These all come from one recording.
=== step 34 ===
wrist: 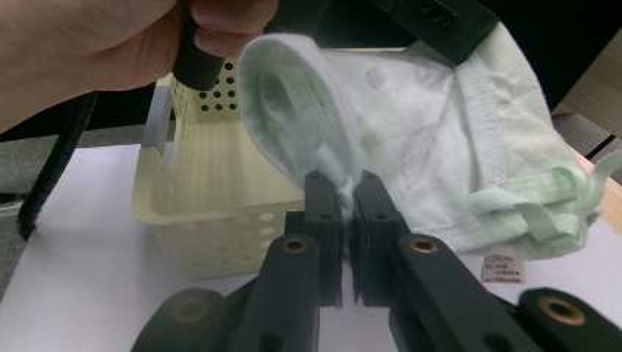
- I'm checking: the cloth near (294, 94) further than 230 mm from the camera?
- No
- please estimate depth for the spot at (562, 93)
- 1006 mm
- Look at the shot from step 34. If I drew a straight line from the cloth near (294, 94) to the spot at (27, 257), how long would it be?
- 262 mm
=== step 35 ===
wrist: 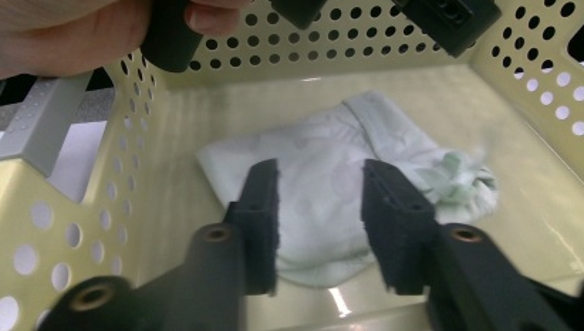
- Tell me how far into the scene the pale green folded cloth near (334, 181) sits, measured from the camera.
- 166 mm
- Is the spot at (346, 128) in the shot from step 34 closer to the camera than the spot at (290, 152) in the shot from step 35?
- Yes
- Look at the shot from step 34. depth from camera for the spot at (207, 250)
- 202 mm
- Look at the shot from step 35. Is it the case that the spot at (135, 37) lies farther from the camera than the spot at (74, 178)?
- No
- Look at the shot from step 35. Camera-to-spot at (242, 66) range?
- 236 mm
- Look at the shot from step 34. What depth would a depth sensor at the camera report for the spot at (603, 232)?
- 290 mm
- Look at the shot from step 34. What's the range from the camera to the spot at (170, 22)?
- 150 mm
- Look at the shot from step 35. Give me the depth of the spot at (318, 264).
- 151 mm
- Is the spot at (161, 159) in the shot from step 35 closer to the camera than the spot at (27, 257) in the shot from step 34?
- Yes
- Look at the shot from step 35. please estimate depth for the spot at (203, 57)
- 227 mm
